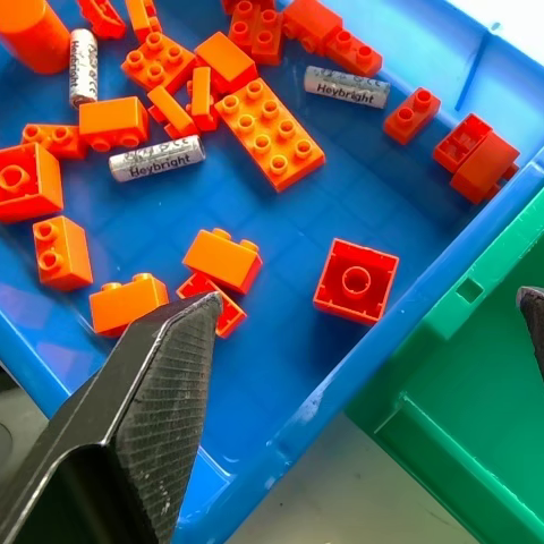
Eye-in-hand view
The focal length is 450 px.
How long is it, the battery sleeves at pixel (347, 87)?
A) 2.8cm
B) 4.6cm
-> B)
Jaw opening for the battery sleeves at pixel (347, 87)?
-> 1.4cm
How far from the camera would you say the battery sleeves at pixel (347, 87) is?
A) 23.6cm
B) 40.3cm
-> A)
